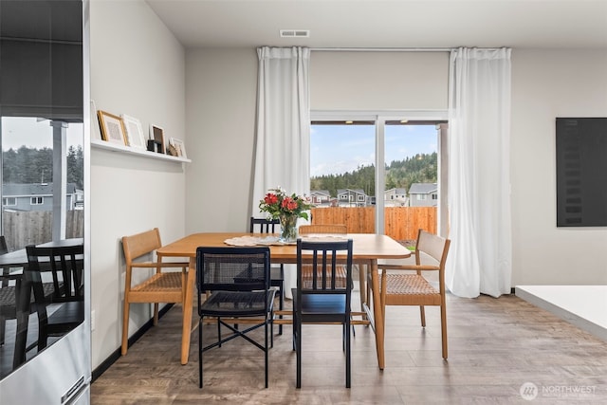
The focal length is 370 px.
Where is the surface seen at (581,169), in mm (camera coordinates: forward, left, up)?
(4219, -3169, 378)

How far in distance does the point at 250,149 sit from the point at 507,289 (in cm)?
333

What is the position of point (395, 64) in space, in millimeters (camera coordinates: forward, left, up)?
(4250, -1061, 1588)

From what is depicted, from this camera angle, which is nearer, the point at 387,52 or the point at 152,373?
the point at 152,373

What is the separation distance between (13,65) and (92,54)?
78.2 inches

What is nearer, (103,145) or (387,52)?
(103,145)

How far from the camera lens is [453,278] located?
4188 millimetres

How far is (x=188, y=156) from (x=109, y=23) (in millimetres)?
1840

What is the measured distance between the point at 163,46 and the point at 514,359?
3.98m

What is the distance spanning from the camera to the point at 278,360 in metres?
2.63

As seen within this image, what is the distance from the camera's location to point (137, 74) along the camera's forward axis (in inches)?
119

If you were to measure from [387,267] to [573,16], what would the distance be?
3.09 metres

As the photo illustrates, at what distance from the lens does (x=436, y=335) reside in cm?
308

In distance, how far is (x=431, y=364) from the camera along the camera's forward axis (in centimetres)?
256

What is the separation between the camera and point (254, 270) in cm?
221

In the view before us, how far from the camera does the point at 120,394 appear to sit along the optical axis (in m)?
2.20

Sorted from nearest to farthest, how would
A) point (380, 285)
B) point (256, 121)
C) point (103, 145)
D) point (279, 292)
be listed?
1. point (103, 145)
2. point (380, 285)
3. point (279, 292)
4. point (256, 121)

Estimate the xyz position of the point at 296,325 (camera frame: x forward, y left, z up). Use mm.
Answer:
(2410, 46, -802)

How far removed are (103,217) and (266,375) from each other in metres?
1.47

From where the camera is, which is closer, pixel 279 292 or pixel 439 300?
pixel 439 300

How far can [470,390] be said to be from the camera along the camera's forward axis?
224 cm

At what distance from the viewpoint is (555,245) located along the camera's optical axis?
4.30m

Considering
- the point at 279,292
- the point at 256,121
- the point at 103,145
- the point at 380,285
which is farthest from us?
the point at 256,121
